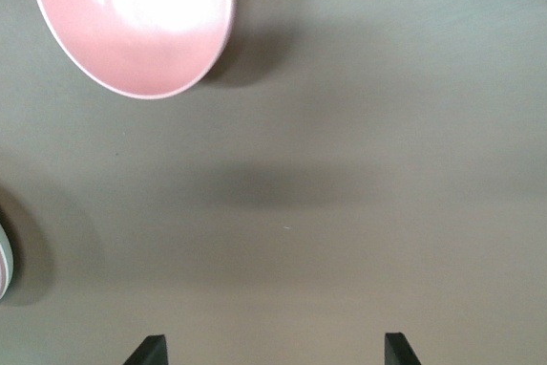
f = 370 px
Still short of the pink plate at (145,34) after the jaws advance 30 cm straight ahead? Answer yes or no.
No.
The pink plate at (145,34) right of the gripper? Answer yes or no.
No.
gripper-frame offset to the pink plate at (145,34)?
11.1 cm to the left, 17.8 cm up, 14.8 cm forward.
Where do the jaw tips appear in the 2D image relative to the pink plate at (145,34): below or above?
Below.
